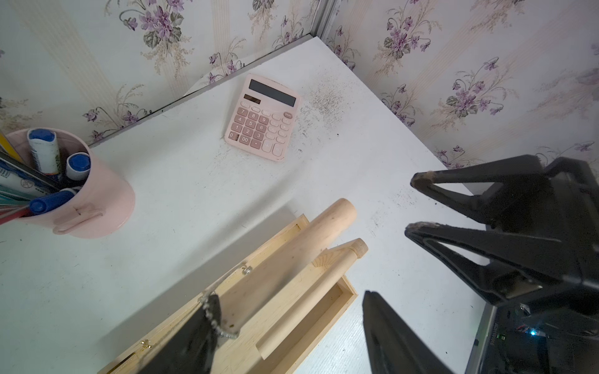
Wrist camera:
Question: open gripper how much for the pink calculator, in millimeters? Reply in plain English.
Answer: To grasp the pink calculator, the gripper must open about 119mm.

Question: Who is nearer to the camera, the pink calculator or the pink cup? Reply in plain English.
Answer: Between the pink calculator and the pink cup, the lens is nearest to the pink cup.

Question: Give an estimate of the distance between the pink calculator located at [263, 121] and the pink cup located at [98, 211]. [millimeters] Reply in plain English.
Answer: Taking depth into account, the pink calculator located at [263, 121] and the pink cup located at [98, 211] are 279mm apart.

